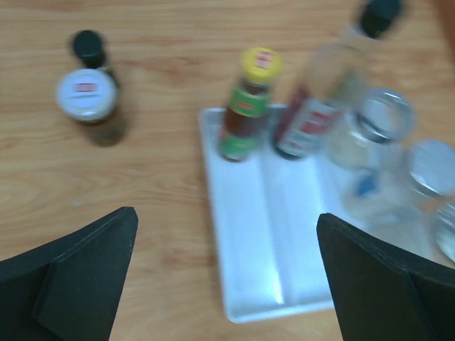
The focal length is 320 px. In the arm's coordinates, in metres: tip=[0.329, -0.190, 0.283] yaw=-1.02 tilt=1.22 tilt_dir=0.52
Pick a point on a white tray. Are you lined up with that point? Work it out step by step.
White tray: pixel (272, 193)
Going straight down, the gripper lands at: (206, 265)
Offset right in the picture ≈ 0.085 m
Offset up in the picture ≈ 0.099 m
Picture right, in the arm's axes = (cos(yaw), sin(yaw)) = (cos(-1.02), sin(-1.02)) = (0.523, -0.852)
Picture up, in the arm's axes = (-sin(yaw), cos(yaw)) = (0.852, 0.523)
Move = offset right · picture right + offset up · picture up = 0.085 · (0.523, -0.852) + 0.099 · (0.852, 0.523) = (0.129, -0.021) m
Goal = tip + move = (0.329, -0.190) + (0.129, -0.021) = (0.458, -0.211) m
Distance to move = √(0.129² + (-0.021)²) = 0.131 m
Lined up (within 0.02 m)? 0.131 ≥ 0.02, so no
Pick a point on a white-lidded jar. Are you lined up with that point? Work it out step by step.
White-lidded jar: pixel (86, 91)
Going straight down, the gripper lands at: (206, 265)
Offset right in the picture ≈ -0.147 m
Offset up in the picture ≈ 0.177 m
Picture right, in the arm's axes = (cos(yaw), sin(yaw)) = (cos(-1.02), sin(-1.02)) = (0.523, -0.852)
Picture up, in the arm's axes = (-sin(yaw), cos(yaw)) = (0.852, 0.523)
Move = offset right · picture right + offset up · picture up = -0.147 · (0.523, -0.852) + 0.177 · (0.852, 0.523) = (0.074, 0.218) m
Goal = tip + move = (0.329, -0.190) + (0.074, 0.218) = (0.403, 0.028) m
Distance to move = √(0.074² + 0.218²) = 0.230 m
Lined up (within 0.02 m)? 0.230 ≥ 0.02, so no
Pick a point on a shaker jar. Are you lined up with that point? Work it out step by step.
Shaker jar: pixel (381, 122)
Going straight down, the gripper lands at: (206, 265)
Offset right in the picture ≈ 0.194 m
Offset up in the picture ≈ 0.158 m
Picture right, in the arm's axes = (cos(yaw), sin(yaw)) = (cos(-1.02), sin(-1.02)) = (0.523, -0.852)
Picture up, in the arm's axes = (-sin(yaw), cos(yaw)) = (0.852, 0.523)
Move = offset right · picture right + offset up · picture up = 0.194 · (0.523, -0.852) + 0.158 · (0.852, 0.523) = (0.236, -0.083) m
Goal = tip + move = (0.329, -0.190) + (0.236, -0.083) = (0.565, -0.273) m
Distance to move = √(0.236² + (-0.083)²) = 0.250 m
Lined up (within 0.02 m)? 0.250 ≥ 0.02, so no
